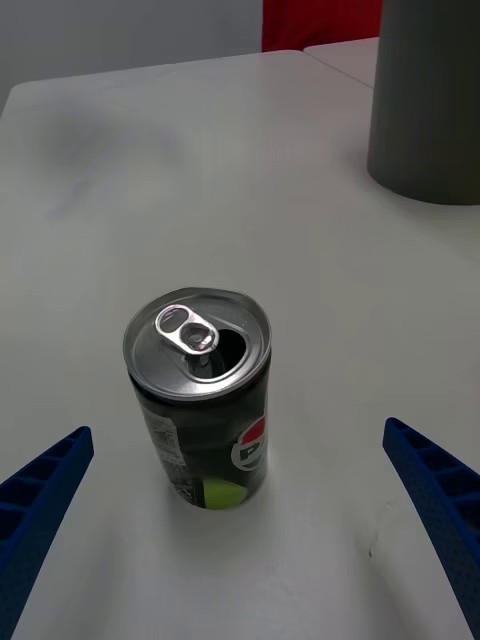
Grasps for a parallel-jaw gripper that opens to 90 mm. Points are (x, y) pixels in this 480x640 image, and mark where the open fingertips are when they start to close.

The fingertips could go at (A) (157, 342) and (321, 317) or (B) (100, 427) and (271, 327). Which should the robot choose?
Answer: B

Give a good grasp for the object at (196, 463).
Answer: [[108, 396], [295, 370]]

